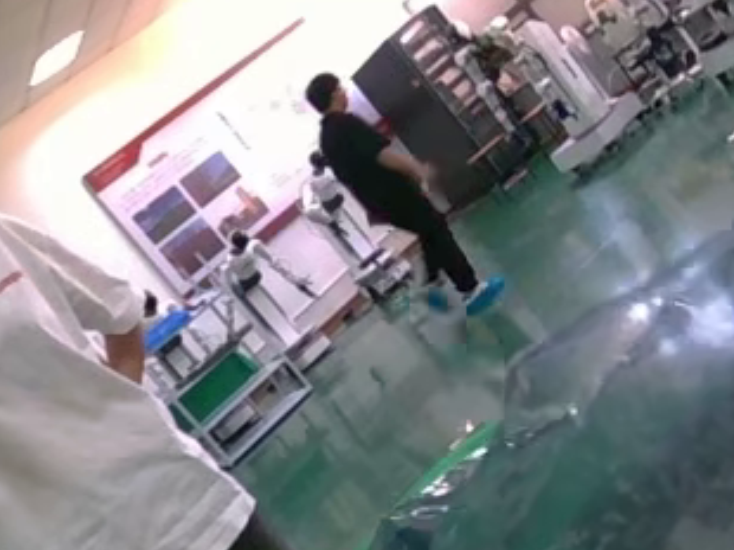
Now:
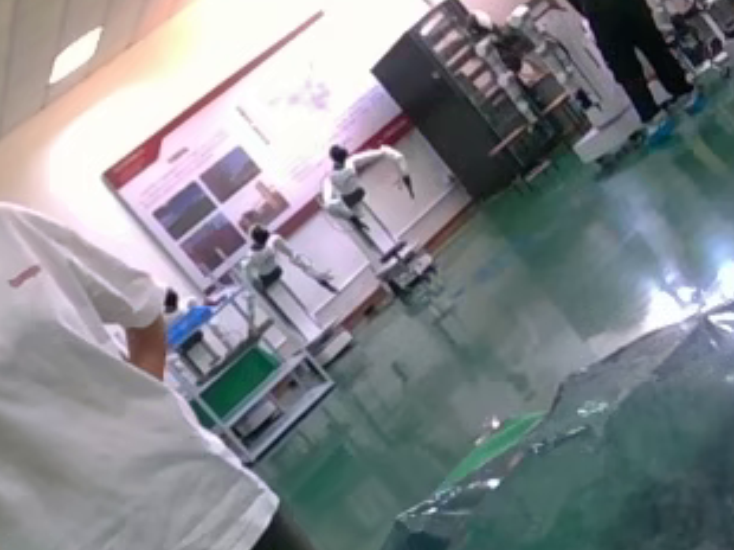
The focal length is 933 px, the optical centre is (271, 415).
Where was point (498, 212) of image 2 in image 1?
[476, 219]
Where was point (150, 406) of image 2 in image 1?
[129, 409]
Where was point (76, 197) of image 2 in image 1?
[56, 202]
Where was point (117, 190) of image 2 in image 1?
[97, 194]
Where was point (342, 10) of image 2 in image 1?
[322, 17]
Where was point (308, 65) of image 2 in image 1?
[289, 71]
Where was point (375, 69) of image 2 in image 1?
[355, 77]
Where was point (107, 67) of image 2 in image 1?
[88, 71]
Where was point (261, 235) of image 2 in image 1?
[241, 240]
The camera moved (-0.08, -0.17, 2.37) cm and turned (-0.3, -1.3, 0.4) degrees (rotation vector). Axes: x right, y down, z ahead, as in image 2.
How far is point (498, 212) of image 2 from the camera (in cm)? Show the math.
Match in image 1: (476, 219)
Lens distortion: small
Without the rotation = (476, 219) rotated by (0.3, 1.3, -0.4) degrees = (497, 211)
Shift in x = 497 - 498 = -1 px, too small to triangulate
Estimated depth: about 885.4 cm
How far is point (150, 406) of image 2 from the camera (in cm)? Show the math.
Match in image 1: (129, 409)
Lens distortion: small
Without the rotation = (129, 409) rotated by (0.3, 1.3, -0.4) degrees = (151, 405)
Shift in x = 151 - 150 = 1 px, too small to triangulate
Estimated depth: about 135.1 cm
